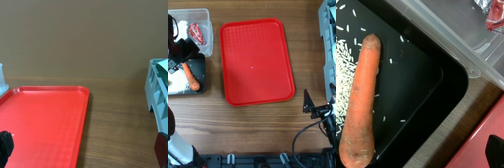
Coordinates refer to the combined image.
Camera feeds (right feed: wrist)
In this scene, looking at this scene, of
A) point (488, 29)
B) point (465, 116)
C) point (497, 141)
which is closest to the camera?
point (497, 141)

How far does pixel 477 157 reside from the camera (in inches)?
10.42

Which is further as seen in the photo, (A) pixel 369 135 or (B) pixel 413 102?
(B) pixel 413 102

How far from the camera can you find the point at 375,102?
0.629 ft

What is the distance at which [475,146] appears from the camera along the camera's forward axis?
25.5cm

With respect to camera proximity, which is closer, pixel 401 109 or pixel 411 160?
pixel 401 109

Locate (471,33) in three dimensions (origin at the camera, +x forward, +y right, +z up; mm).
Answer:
(193, 57, 57)

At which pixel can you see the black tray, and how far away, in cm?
[421,79], 19.7 cm

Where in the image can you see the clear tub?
[488,58]

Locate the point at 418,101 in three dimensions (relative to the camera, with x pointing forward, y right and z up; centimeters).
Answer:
(20.6, -0.2, -2.1)

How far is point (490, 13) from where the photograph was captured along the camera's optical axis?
0.166 metres

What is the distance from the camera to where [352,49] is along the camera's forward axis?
0.166 m

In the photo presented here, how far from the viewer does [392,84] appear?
19.0 centimetres

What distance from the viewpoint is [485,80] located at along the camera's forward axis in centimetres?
22.3

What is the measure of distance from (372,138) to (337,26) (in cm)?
12.1

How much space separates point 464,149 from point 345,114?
0.575ft

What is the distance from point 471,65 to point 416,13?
90 mm

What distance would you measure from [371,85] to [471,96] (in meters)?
0.134

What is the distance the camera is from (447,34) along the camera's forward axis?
0.188 m
